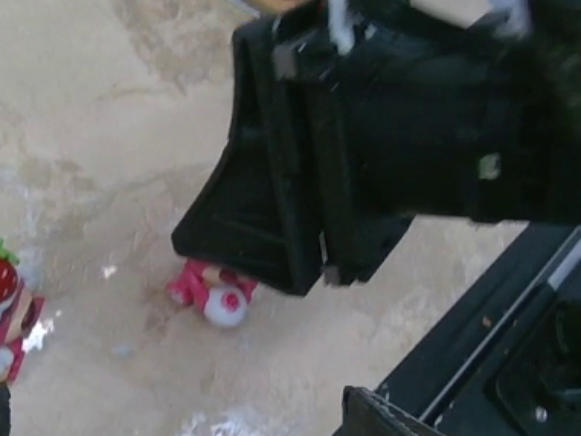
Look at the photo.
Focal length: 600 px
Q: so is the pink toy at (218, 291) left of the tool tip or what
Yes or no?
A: no
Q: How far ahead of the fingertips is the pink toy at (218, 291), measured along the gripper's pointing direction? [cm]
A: 12.4 centimeters
